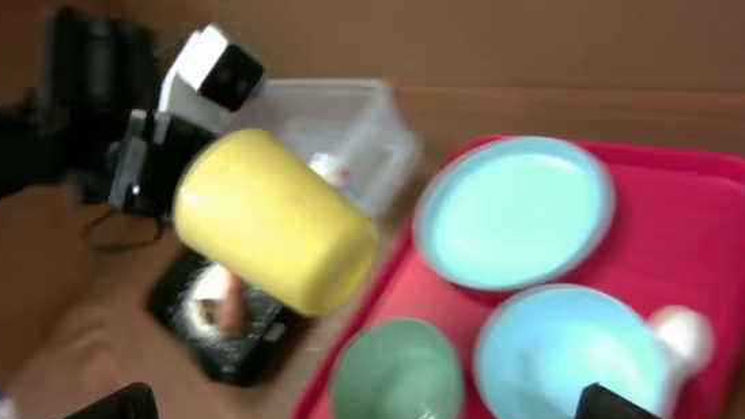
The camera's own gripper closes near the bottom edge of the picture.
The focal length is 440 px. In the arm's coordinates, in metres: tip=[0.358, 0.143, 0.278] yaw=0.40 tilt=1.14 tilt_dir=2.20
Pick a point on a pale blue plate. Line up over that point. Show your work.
Pale blue plate: pixel (514, 210)
Going straight down, the gripper lands: below the image
Error right in the image ≈ 0.024 m
Error up in the image ≈ 0.273 m
Image right, in the arm's axes = (cos(yaw), sin(yaw)) = (cos(0.40), sin(0.40)) = (0.921, 0.389)
Image up, in the arm's axes = (-sin(yaw), cos(yaw)) = (-0.389, 0.921)
Move = error right * image right + error up * image up = 0.024 * (0.921, 0.389) + 0.273 * (-0.389, 0.921) = (-0.084, 0.261) m
New position = tip + move = (0.358, 0.143) + (-0.084, 0.261) = (0.274, 0.404) m
Length of the move = sqrt((-0.084)^2 + 0.261^2) = 0.274 m
Lined up to begin with (within 0.02 m)? 0.274 >= 0.02, so no
